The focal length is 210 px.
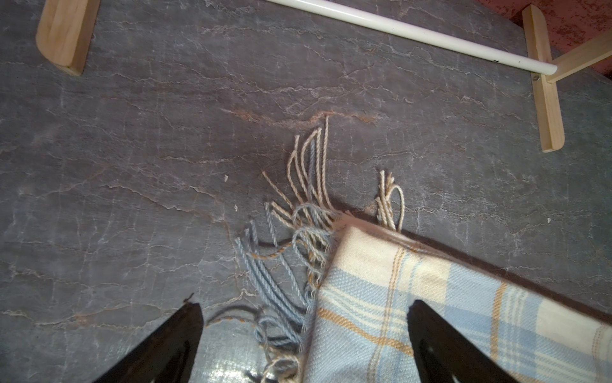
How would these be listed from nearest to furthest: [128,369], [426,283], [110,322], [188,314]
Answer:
[128,369] < [188,314] < [110,322] < [426,283]

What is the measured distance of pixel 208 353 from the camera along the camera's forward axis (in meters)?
0.185

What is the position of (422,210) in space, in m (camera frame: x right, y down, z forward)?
(0.141, 0.023, 0.254)

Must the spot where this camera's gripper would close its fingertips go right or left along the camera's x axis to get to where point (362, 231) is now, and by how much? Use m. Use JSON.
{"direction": "right", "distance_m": 0.052}

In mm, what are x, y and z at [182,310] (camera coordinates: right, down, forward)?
(-48, 45, 86)

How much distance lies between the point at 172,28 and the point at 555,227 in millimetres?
532

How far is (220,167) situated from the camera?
0.210 m

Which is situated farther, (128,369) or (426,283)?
(426,283)

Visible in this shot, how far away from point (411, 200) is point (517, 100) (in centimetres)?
24.3

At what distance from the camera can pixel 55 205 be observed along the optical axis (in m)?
0.177

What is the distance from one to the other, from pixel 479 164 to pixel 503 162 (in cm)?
4.2

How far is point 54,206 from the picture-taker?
176 millimetres

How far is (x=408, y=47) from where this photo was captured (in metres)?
0.286

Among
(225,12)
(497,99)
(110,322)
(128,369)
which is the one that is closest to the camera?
(128,369)

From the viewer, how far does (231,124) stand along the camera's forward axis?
0.718ft

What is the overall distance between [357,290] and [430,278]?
0.270ft

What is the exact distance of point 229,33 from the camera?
233mm

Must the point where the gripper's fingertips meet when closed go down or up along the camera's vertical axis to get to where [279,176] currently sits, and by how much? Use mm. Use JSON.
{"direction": "up", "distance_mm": 64}

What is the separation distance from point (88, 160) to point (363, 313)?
0.275 meters

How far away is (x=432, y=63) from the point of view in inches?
11.48

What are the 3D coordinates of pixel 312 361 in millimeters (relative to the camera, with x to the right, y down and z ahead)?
(8, 134, 179)

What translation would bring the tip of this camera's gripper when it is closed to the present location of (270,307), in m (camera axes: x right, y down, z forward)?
(-0.031, 0.052, 0.106)

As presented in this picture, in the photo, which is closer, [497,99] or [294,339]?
[294,339]

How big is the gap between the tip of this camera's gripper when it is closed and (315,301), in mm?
115

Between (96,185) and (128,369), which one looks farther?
(96,185)

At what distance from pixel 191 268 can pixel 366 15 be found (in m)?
0.313

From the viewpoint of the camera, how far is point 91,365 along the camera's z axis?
6.57 inches
